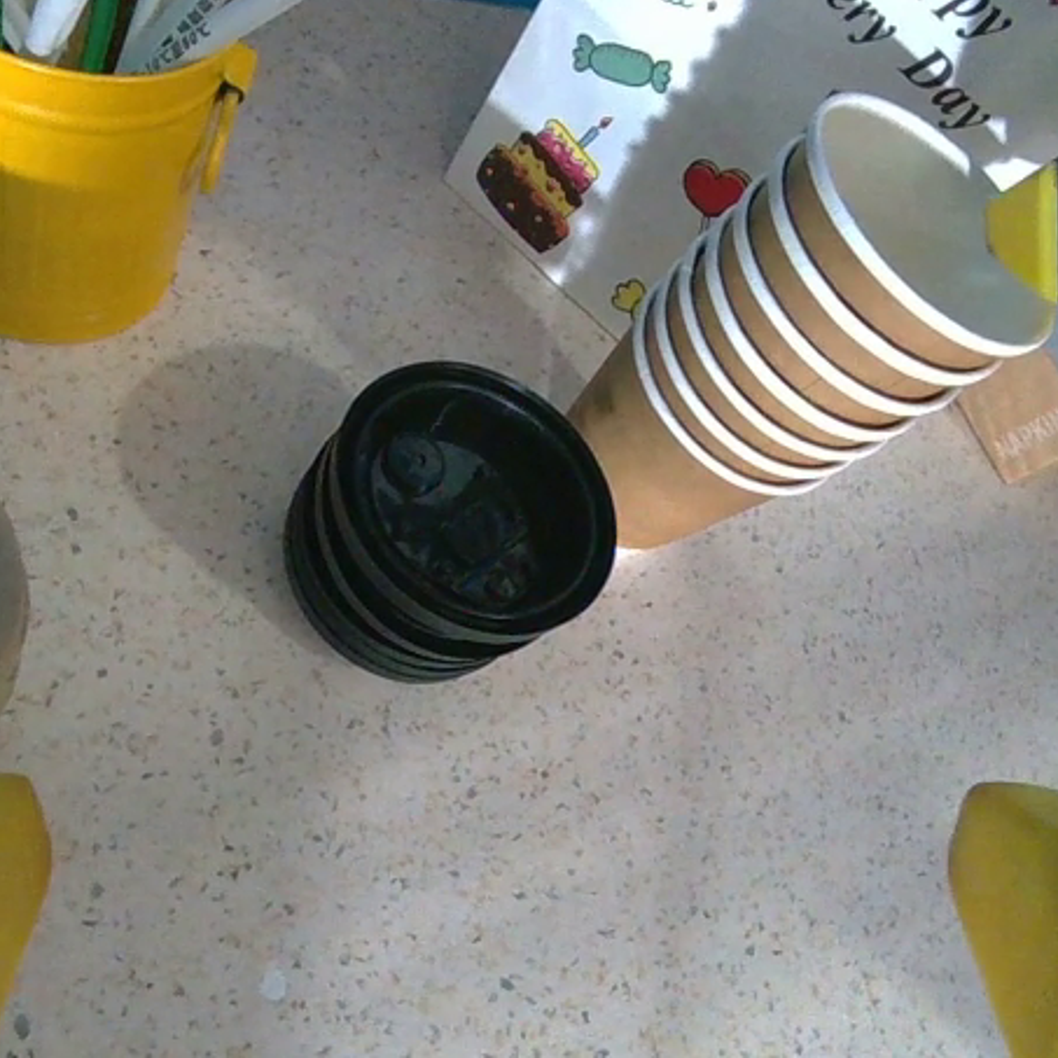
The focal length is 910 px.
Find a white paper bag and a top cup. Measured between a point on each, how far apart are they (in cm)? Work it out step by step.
White paper bag: pixel (676, 59), depth ≈ 33.4 cm
Top cup: pixel (888, 199), depth ≈ 23.7 cm
Offset across the image ≈ 9.1 cm
Depth offset = 33.4 - 23.7 = 9.7 cm
Total distance = √(offset across the image² + depth offset²) = √(9.1² + 9.7²) = 13.3 cm
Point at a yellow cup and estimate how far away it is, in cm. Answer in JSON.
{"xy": [43, 183], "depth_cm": 24.6}
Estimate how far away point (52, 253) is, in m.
0.270
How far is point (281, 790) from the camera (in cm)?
27.7
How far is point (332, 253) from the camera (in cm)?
37.8
